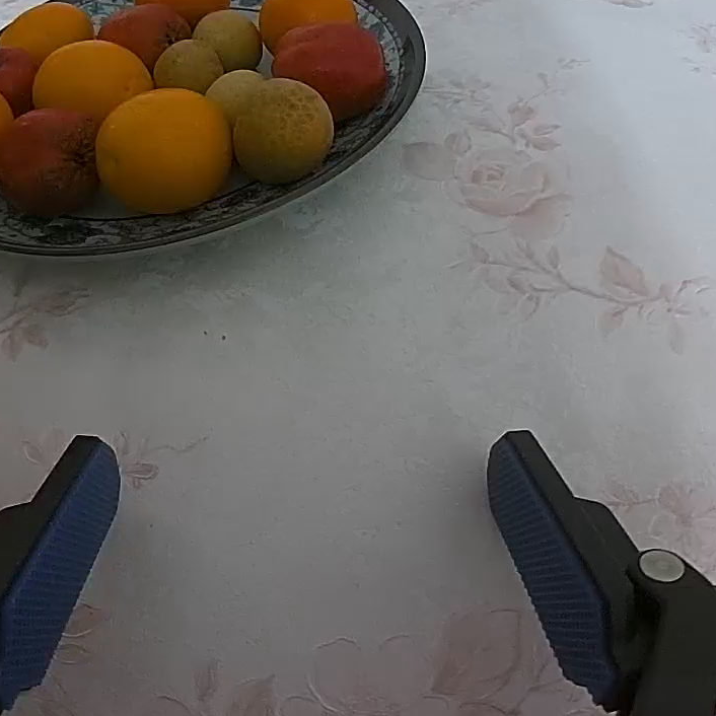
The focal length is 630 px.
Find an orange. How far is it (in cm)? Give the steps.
Location: (165, 145)
Opposite edges: (99, 171), (229, 132)
Size in the image = sqrt((229 - 99)**2 + (171 - 132)**2) = 136 px
True size ~ 3.5 cm
Depth = focal length * true size / size in the image = 630 * 3.5 / 136 = 16.2 cm
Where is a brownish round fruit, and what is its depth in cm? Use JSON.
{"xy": [48, 149], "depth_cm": 15.0}
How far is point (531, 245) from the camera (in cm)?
15.7
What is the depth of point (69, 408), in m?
0.14
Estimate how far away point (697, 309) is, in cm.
14.0
